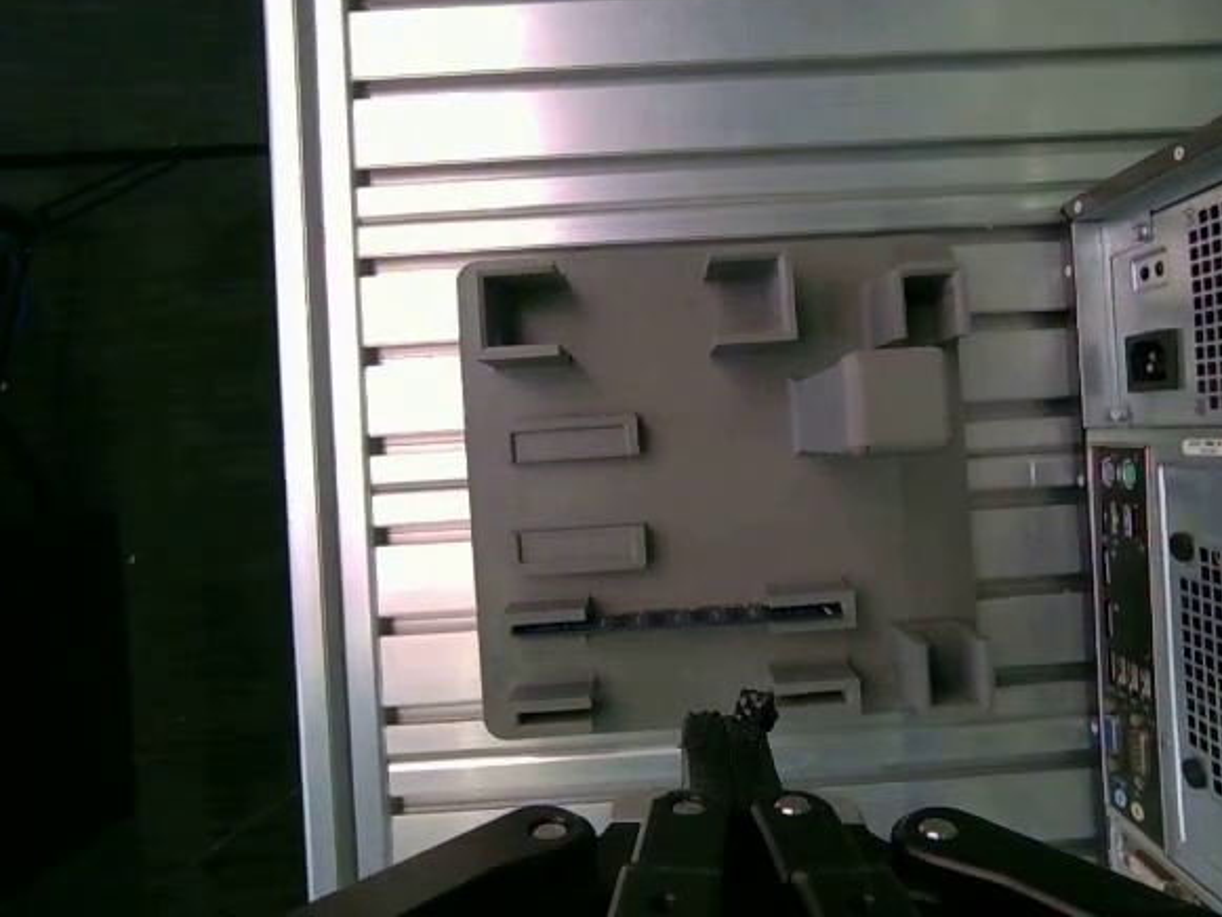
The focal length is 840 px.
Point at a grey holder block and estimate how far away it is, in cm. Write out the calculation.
Position in the image: (880, 400)
Edges: (867, 352), (874, 453)
Span in the image = sqrt((874 - 867)^2 + (453 - 352)^2) = 101 px
Physical span: about 2.7 cm
Depth = focal length * physical span / span in the image = 840 * 2.7 / 101 = 22.5 cm
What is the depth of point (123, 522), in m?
1.146
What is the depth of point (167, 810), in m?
1.135
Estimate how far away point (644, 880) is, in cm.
9.1
